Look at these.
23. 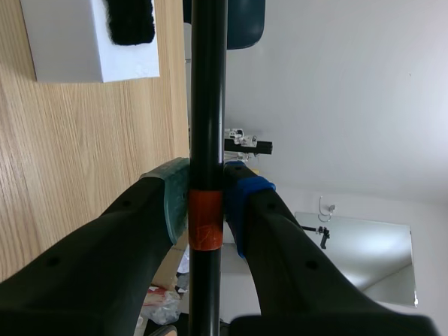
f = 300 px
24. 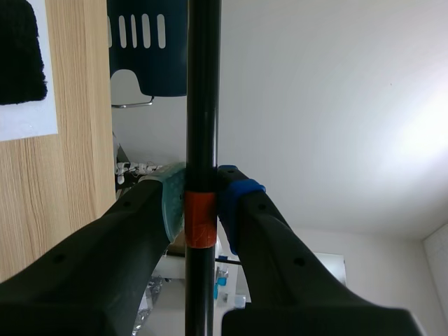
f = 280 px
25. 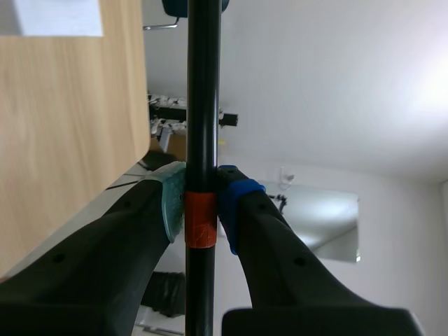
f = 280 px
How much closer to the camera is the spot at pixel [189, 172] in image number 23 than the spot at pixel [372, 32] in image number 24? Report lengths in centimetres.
95.8 centimeters
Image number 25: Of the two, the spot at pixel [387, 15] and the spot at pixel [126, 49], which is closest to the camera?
the spot at pixel [126, 49]
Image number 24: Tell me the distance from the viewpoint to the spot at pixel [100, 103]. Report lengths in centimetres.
about 53.4 centimeters
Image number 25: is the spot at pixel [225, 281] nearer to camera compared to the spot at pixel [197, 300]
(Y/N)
N
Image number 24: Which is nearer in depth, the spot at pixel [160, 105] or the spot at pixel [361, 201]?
the spot at pixel [160, 105]
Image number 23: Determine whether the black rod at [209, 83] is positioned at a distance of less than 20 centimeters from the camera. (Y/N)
Y
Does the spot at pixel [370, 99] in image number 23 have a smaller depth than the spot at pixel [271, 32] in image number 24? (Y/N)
N
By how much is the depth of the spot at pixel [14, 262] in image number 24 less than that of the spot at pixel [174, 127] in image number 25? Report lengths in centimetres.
168.9 centimeters
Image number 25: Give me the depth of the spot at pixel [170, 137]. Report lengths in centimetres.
about 226.2 centimeters
